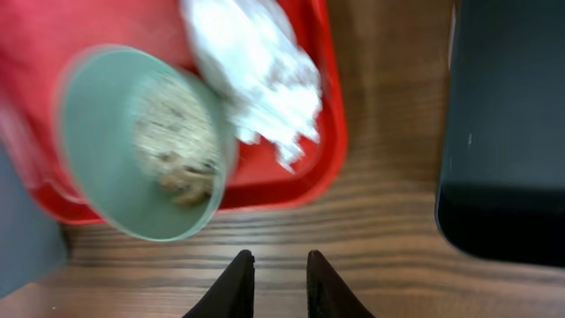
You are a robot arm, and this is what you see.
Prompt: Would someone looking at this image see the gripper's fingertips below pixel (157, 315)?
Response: no

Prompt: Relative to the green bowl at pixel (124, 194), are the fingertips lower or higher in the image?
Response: lower

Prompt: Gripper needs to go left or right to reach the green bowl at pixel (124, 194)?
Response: left

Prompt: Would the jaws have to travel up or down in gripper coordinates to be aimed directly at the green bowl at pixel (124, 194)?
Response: down

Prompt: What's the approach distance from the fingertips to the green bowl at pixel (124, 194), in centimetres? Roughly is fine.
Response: 10

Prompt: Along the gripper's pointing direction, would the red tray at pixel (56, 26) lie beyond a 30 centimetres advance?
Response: no

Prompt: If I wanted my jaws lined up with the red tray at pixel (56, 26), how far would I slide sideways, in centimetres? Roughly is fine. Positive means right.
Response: -18

